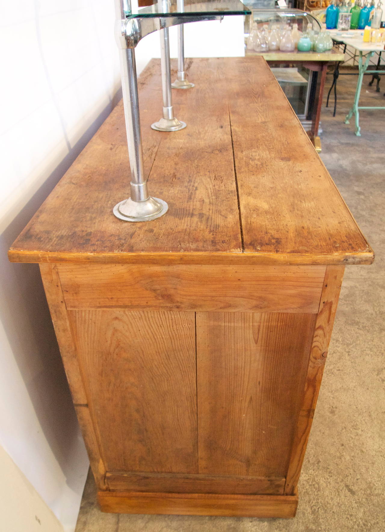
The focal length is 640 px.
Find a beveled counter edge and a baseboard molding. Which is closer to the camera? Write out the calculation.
Beveled counter edge: at (189, 257), depth ~ 135.1 cm
Baseboard molding: at (198, 504), depth ~ 187.5 cm
Compare the depths: 135.1 < 187.5
Answer: beveled counter edge
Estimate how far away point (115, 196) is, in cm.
156.4
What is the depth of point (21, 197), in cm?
162.1
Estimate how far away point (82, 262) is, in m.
1.37
